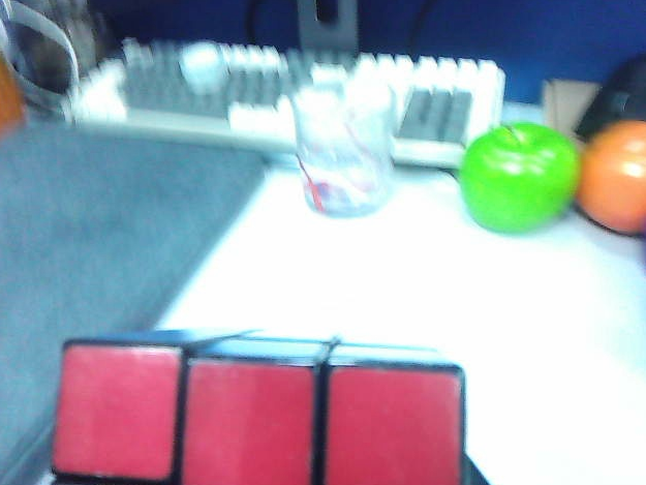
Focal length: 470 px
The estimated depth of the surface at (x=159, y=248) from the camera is 337 mm.
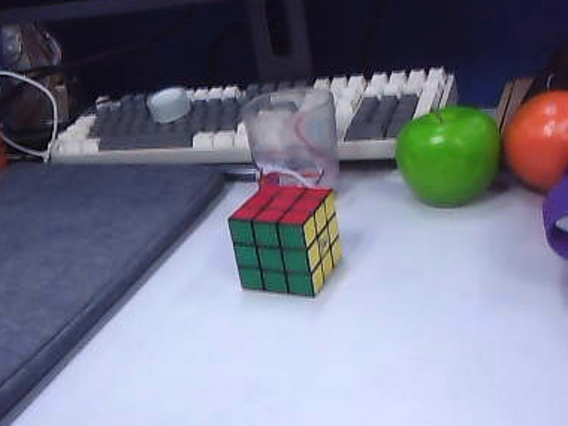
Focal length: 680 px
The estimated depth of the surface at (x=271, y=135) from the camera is 562 mm.
